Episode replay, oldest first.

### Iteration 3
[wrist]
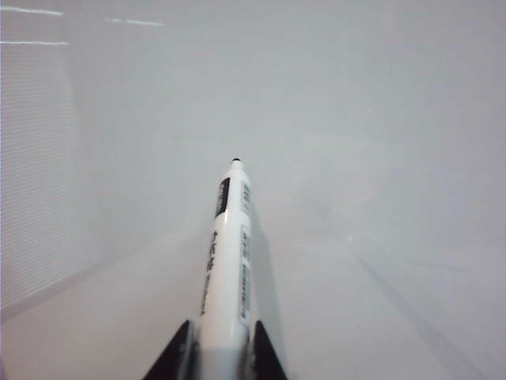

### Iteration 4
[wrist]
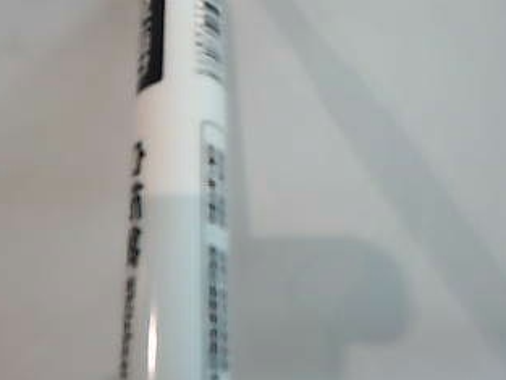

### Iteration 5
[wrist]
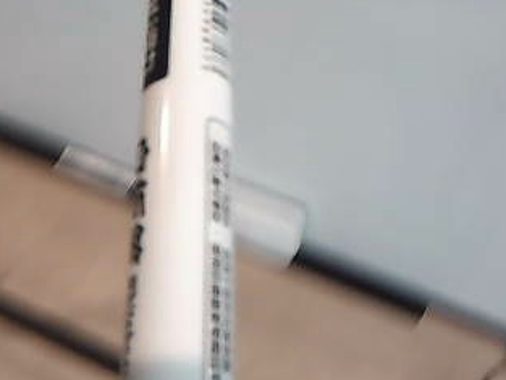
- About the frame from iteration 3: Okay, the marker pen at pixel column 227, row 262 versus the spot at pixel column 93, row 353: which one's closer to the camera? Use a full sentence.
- Depth-wise, of the marker pen at pixel column 227, row 262 and the spot at pixel column 93, row 353, the nearer is the marker pen at pixel column 227, row 262.
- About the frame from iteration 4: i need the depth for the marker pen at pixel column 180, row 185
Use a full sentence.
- The marker pen at pixel column 180, row 185 sits 10.8cm from the camera.
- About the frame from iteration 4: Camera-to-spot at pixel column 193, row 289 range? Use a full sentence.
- The z-distance from the camera to the spot at pixel column 193, row 289 is 9.9cm.
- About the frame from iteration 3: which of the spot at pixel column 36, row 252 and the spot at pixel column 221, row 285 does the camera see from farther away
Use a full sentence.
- Comparing how far the spot at pixel column 36, row 252 and the spot at pixel column 221, row 285 are from the camera, the farther is the spot at pixel column 36, row 252.
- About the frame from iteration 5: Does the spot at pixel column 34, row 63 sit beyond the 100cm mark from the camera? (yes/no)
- No
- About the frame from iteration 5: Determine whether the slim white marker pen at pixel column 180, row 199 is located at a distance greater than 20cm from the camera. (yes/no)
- No
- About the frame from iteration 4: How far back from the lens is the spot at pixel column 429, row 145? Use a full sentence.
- The spot at pixel column 429, row 145 has a depth from the camera of 15.4cm.
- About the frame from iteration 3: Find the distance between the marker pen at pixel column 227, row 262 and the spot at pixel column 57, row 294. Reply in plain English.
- Straight-line distance, the marker pen at pixel column 227, row 262 to the spot at pixel column 57, row 294: 45.0cm.
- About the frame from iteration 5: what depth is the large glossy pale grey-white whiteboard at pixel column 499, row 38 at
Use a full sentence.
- As far as I can tell, the large glossy pale grey-white whiteboard at pixel column 499, row 38 is 59.2cm from the camera.
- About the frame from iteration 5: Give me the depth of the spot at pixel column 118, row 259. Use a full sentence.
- From the lens, the spot at pixel column 118, row 259 is about 175.6cm away.
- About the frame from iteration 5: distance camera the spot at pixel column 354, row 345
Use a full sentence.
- The distance from the camera to the spot at pixel column 354, row 345 is 160.9cm.
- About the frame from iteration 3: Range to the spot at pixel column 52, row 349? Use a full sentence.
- Looking through the camera, the spot at pixel column 52, row 349 is about 46.8cm away.
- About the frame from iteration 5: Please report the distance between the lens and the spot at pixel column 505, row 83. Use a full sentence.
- Measured from the camera, the spot at pixel column 505, row 83 is 61.0cm away.
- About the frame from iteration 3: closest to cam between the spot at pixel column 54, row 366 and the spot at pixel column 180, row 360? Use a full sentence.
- Between the spot at pixel column 54, row 366 and the spot at pixel column 180, row 360, the one closer to the camera is the spot at pixel column 180, row 360.
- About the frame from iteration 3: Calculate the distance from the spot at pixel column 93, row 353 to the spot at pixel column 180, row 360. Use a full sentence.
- The distance separating the spot at pixel column 93, row 353 and the spot at pixel column 180, row 360 is roughly 41.6cm.
